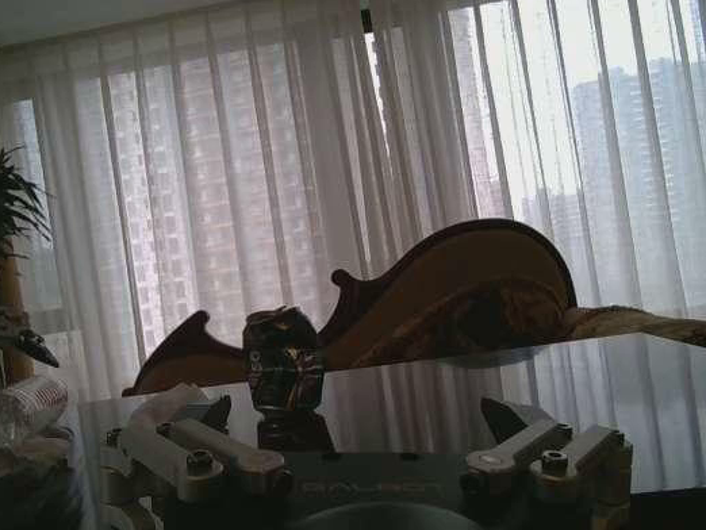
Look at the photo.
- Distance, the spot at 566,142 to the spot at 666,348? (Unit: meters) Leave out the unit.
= 2.16
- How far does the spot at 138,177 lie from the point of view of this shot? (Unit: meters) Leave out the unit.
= 2.62
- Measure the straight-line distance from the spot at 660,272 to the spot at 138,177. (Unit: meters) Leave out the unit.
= 2.53
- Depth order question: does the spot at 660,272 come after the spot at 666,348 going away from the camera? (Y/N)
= Y
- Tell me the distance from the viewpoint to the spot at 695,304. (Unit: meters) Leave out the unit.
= 2.44
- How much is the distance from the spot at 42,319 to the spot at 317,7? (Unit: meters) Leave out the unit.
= 2.10
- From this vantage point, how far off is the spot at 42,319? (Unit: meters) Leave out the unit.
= 2.65
